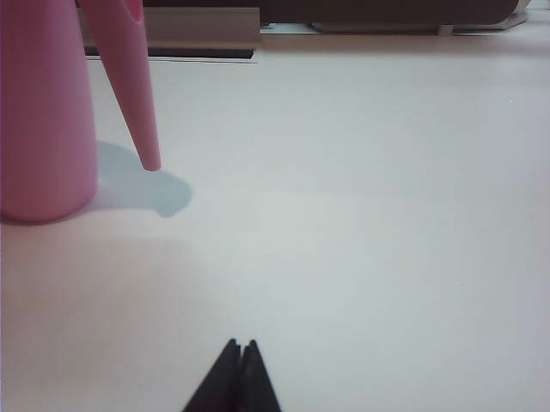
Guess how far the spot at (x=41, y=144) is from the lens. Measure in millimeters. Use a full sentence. The spot at (x=41, y=144) is at a depth of 268 millimeters.
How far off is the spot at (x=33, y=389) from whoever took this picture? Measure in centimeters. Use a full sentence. The depth of the spot at (x=33, y=389) is 20.5 centimeters.
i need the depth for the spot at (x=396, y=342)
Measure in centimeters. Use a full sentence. From the viewpoint of this photo, the spot at (x=396, y=342) is 22.1 centimeters away.
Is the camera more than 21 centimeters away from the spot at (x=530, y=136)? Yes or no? Yes
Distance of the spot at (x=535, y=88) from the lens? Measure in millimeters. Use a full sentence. From the lens, the spot at (x=535, y=88) is about 494 millimeters away.
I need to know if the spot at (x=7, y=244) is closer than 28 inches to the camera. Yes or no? Yes
